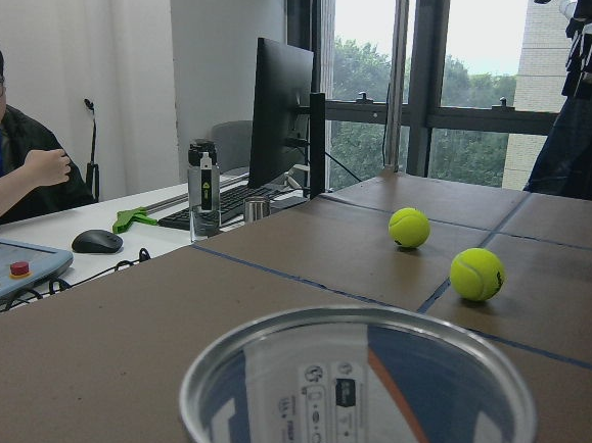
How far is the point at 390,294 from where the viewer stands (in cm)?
62.9

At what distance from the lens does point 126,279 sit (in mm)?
661

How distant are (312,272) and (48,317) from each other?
0.34 meters

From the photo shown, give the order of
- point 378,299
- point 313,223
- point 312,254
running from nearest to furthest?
point 378,299 < point 312,254 < point 313,223

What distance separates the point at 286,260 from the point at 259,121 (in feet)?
1.30

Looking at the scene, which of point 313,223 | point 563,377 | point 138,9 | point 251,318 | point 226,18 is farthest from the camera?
point 226,18

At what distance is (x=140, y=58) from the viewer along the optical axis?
234.5 cm

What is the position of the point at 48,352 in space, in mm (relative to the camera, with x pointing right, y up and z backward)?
(-251, -133, -487)

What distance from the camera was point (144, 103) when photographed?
7.892ft

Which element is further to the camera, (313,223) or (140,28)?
(140,28)

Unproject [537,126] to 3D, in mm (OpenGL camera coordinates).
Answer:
(1259, 499, -2458)

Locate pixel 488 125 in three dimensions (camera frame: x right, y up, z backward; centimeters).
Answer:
(104.9, 52.8, -257.9)

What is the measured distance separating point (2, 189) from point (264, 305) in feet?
2.73

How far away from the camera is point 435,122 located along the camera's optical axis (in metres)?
2.72

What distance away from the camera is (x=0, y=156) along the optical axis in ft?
3.86

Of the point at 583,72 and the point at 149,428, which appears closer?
the point at 149,428

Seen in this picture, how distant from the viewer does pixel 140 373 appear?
1.498ft

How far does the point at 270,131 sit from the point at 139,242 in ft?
1.29

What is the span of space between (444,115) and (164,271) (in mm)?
2342

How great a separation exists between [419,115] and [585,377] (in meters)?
2.41

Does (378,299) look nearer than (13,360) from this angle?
No

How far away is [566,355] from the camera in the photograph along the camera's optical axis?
0.49 metres

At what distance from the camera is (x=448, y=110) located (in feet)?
8.75
